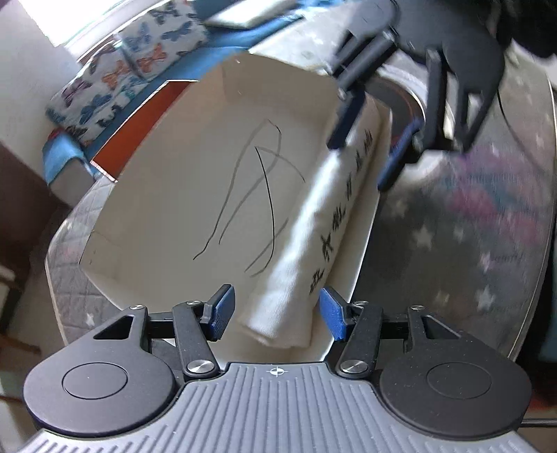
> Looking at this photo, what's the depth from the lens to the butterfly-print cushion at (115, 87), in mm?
1077 mm, roughly.
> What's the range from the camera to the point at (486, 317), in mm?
Depth: 159 mm.
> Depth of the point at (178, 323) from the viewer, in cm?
The camera is 8.0 cm from the point at (178, 323).
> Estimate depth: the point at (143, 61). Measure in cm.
Estimated at 109.9 cm.
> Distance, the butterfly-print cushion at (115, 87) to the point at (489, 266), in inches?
63.4 in
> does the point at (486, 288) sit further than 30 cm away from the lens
No.
